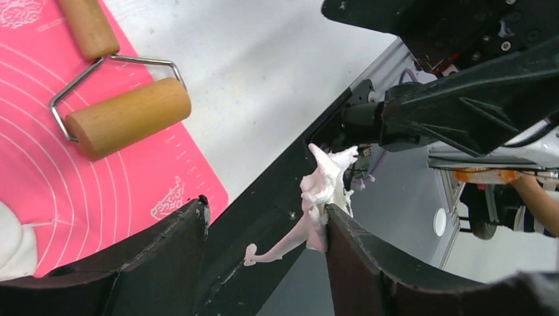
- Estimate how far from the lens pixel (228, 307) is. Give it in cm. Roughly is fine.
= 38
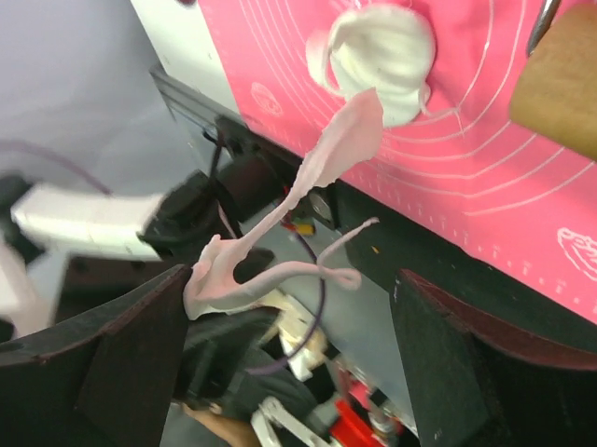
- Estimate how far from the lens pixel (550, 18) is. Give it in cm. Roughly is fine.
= 13
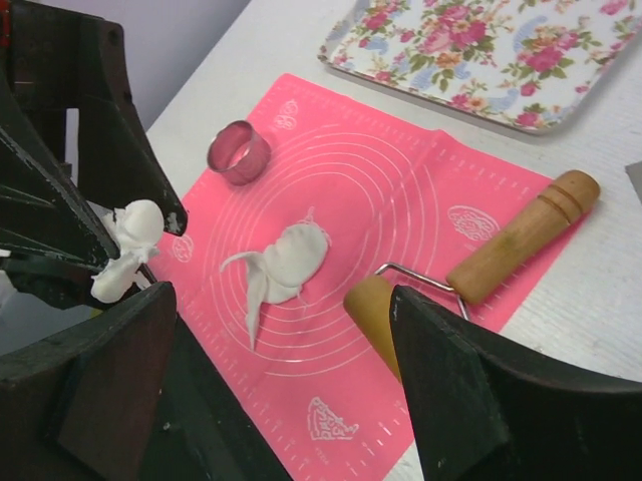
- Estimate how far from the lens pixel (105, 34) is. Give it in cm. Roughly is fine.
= 22
